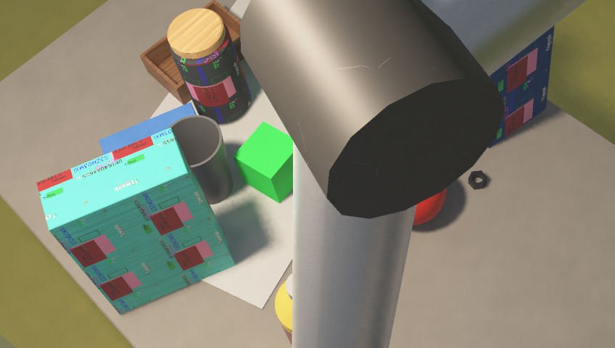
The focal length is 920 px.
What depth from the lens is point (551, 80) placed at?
209.1 cm

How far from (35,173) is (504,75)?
61.1 centimetres

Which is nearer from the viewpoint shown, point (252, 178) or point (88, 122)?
point (252, 178)

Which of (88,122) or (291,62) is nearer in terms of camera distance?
(291,62)

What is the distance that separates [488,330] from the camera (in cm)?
99.0

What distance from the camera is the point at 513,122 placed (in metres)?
1.099

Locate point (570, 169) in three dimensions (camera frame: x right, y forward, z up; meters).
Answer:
(0.308, 1.076, 0.006)

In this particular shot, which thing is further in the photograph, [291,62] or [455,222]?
[455,222]

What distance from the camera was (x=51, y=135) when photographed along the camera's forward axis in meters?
1.226

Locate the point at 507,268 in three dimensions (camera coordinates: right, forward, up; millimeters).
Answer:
(222, 1024, -105)

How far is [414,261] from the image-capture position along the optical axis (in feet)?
3.433

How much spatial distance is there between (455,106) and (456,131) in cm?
2.0

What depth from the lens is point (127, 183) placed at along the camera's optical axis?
0.905 meters

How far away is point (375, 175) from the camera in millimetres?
424

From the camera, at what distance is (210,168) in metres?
1.051

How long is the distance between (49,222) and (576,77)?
149.2cm

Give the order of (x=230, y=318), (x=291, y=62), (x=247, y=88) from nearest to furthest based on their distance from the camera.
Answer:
1. (x=291, y=62)
2. (x=230, y=318)
3. (x=247, y=88)

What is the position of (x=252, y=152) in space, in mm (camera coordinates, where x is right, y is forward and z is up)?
(-65, 1085, 25)

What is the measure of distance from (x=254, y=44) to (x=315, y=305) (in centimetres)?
19.9

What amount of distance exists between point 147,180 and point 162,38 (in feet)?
1.251

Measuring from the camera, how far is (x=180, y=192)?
92.2cm

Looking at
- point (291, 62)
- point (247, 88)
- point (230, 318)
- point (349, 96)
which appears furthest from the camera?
point (247, 88)

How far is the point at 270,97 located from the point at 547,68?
2.214 feet
